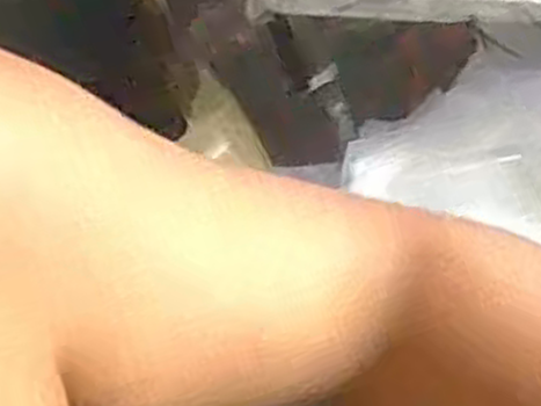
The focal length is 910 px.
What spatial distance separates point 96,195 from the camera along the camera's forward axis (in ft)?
0.861

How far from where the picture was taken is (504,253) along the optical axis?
340 mm

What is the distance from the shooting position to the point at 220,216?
314 mm

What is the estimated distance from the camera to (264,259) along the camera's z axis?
1.059ft

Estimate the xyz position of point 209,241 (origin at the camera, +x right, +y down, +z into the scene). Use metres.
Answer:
(-0.018, 0.012, 0.306)

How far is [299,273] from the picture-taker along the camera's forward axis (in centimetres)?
33.0

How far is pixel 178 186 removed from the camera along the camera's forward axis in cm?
30.1

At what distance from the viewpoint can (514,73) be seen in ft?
4.531

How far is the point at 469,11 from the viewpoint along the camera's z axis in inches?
40.60

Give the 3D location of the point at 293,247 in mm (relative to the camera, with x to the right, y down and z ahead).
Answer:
(9, 15, 332)

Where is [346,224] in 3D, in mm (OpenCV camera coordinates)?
(29, 8, 345)

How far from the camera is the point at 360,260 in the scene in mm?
340
